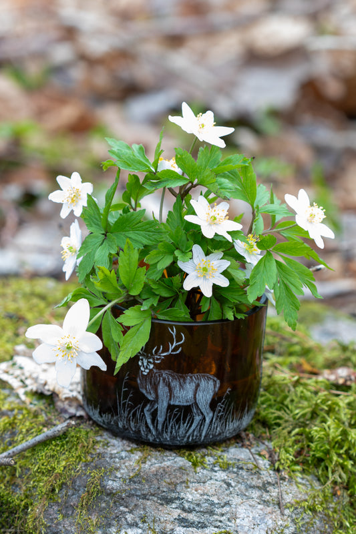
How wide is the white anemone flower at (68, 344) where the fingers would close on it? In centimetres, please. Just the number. 3.4
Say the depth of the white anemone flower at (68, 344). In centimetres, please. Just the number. 27.3
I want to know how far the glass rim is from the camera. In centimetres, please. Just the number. 28.9
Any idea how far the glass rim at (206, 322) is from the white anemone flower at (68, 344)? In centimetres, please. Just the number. 5.7
